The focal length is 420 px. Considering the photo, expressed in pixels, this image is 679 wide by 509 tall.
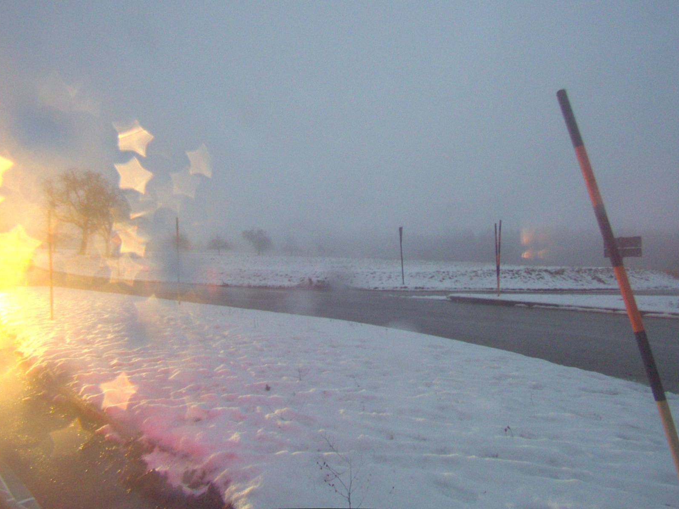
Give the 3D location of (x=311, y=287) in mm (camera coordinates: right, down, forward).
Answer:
(-1324, 1505, 19960)

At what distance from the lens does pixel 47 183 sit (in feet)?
150

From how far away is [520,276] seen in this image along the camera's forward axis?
82.3 ft

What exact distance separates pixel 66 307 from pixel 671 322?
14.6 metres

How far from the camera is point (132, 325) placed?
7.59 meters

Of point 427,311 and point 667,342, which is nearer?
point 667,342

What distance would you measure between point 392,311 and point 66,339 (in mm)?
7164

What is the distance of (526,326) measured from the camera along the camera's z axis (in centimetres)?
850

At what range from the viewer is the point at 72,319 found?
343 inches

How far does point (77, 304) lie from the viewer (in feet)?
36.1

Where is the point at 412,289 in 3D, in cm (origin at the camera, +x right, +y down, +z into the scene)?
(340, 157, 1973)

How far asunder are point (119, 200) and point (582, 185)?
150 feet

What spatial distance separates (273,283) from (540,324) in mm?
14562

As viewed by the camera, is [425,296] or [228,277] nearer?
[425,296]

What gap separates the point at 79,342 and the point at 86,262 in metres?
37.7

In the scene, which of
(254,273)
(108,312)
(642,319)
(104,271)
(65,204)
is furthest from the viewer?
(65,204)

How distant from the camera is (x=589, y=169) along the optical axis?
90.1 inches

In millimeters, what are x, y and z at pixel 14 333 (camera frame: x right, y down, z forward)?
(-6187, 1469, 7899)

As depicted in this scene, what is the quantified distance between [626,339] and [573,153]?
6498mm

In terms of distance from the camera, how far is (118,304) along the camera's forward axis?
11.0 metres

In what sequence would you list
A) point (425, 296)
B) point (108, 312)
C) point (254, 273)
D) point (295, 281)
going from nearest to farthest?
point (108, 312), point (425, 296), point (295, 281), point (254, 273)

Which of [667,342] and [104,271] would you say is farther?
[104,271]

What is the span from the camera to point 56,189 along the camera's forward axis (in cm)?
4611
